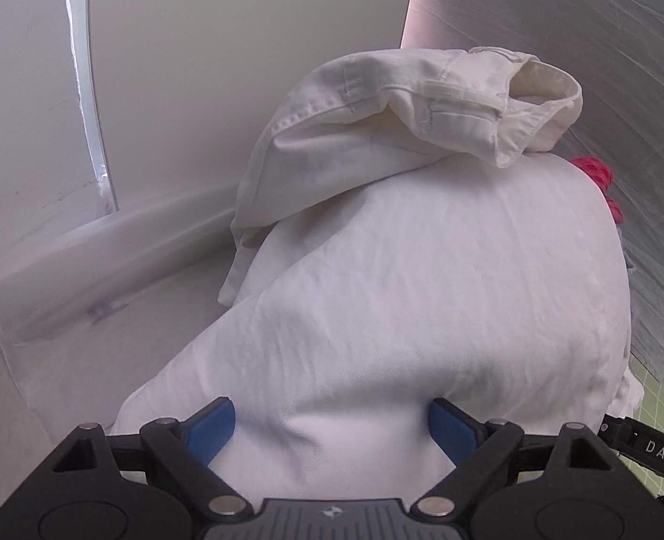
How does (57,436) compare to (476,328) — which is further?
(57,436)

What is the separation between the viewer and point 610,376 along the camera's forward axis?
0.15m

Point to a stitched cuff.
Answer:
(450, 112)

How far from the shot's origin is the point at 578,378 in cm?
14.9

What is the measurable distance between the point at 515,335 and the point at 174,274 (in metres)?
0.32

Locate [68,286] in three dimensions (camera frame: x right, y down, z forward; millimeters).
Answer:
(-248, 6, 268)

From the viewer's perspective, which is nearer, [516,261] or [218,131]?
[516,261]

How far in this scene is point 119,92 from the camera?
236mm

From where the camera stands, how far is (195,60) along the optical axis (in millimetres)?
266

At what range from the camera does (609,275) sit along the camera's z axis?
0.565 ft

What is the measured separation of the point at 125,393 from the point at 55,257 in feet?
0.48

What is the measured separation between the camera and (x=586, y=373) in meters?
0.15

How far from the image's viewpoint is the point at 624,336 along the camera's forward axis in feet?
0.54

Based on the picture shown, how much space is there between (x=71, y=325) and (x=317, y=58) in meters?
0.37

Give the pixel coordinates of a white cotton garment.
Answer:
(402, 278)

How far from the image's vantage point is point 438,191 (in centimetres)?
18.9

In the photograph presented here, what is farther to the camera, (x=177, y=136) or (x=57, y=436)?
(x=177, y=136)

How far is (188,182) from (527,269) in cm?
31.8

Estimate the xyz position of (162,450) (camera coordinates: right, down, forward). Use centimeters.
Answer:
(-4.2, 4.3, 7.2)
